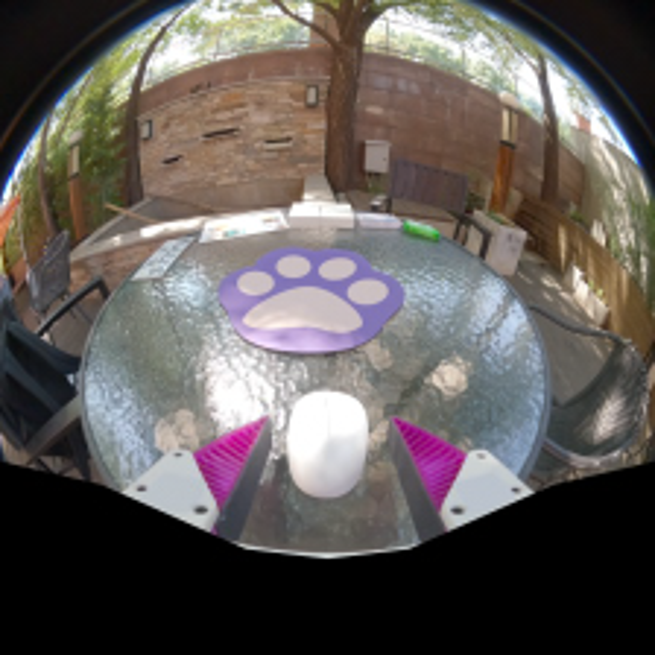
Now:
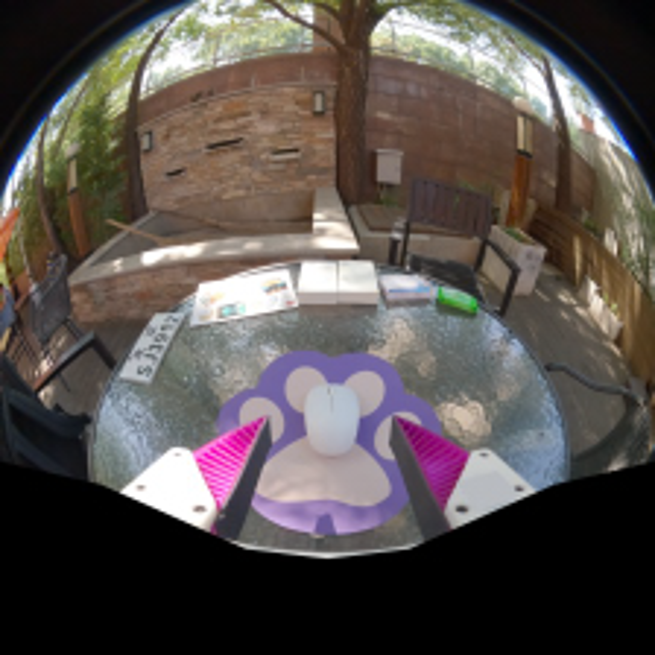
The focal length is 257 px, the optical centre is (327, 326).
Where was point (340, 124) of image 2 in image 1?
[331, 116]
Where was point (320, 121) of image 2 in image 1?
[312, 113]
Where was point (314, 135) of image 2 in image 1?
[306, 126]
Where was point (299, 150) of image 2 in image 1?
[291, 140]
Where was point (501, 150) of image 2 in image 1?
[488, 143]
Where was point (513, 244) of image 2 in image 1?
[494, 226]
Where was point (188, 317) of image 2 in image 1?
[197, 239]
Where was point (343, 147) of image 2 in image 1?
[333, 137]
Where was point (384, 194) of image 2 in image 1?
[372, 182]
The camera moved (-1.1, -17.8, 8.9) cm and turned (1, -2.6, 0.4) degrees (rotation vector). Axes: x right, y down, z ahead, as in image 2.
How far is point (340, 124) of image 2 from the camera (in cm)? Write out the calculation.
Same point in image 1: (331, 116)
Lens distortion: too large to triangulate
Depth ≈ 213.3 cm
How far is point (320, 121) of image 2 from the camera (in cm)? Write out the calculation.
Same point in image 1: (312, 113)
Lens distortion: too large to triangulate
Depth ≈ 215.8 cm
